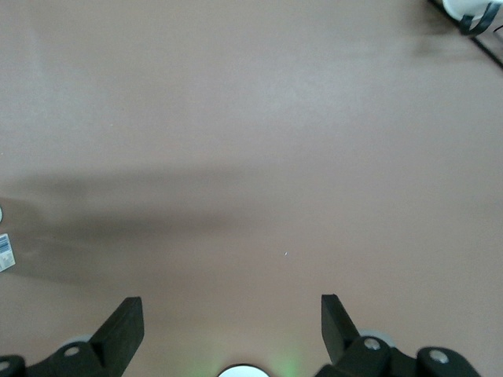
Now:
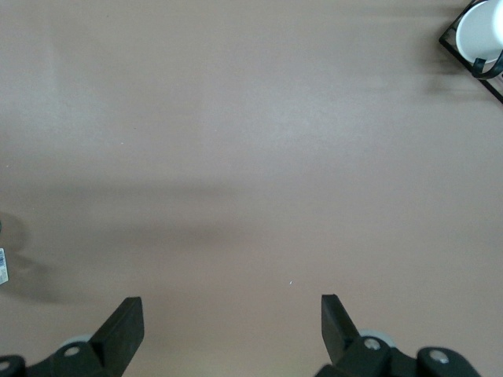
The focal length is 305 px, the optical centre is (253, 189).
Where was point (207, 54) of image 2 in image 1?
[188, 29]
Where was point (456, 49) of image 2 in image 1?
[443, 6]
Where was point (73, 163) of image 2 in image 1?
[66, 148]
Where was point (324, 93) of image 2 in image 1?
[310, 62]
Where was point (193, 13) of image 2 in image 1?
out of view
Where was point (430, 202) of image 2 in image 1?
[422, 167]
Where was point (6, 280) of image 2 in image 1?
[13, 263]
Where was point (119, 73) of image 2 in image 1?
[102, 54]
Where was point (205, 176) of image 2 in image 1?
[196, 153]
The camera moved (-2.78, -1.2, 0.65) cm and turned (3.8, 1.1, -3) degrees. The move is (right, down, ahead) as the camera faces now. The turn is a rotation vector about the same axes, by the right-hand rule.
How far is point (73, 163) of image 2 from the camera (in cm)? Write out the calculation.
Same point in image 1: (66, 148)
Lens distortion: small
Corrected for the turn = (66, 148) rotated by (-3.8, -1.1, 3) degrees = (61, 158)
Parallax in x = 61 - 73 = -12 px
Pixels from centre = 61 - 253 = -192 px
Depth = (focal length × move right - pixels from centre × move ahead) / parallax = (305 × (-2.78) - (-192) × 0.65) / (-12) = (-847.9 - (-124.8)) / (-12) = -723.1 / (-12) = 60.3 cm
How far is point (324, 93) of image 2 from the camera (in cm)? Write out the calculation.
Same point in image 1: (310, 62)
Lens distortion: small
Corrected for the turn = (310, 62) rotated by (-3.8, -1.1, 3) degrees = (309, 88)
Parallax in x = 309 - 324 = -15 px
Pixels from centre = 309 - 253 = 56 px
Depth = (focal length × move right - pixels from centre × move ahead) / parallax = (305 × (-2.78) - 56 × 0.65) / (-15) = (-847.9 - 36.4) / (-15) = -884.3 / (-15) = 59.0 cm
